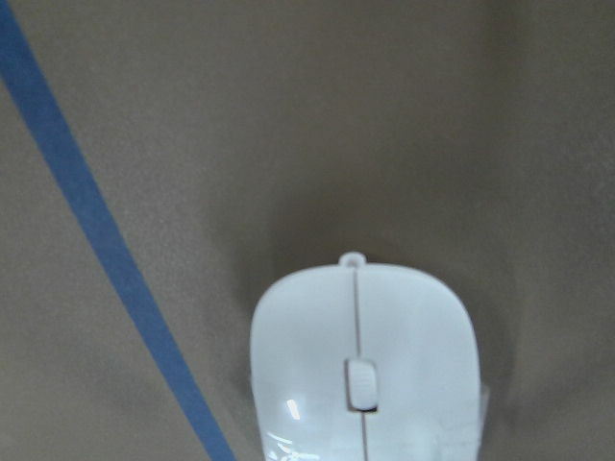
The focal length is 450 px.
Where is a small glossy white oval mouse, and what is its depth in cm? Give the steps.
Pixel: (363, 354)
Opposite edges: (251, 356), (478, 356)
Size in the image = 478 - 251 = 227 px
Actual size: about 6.1 cm
Distance from the camera = focal length * actual size / size in the image = 450 * 6.1 / 227 = 12.1 cm
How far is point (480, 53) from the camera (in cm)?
9.3
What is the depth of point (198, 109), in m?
0.105
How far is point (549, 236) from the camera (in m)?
0.115
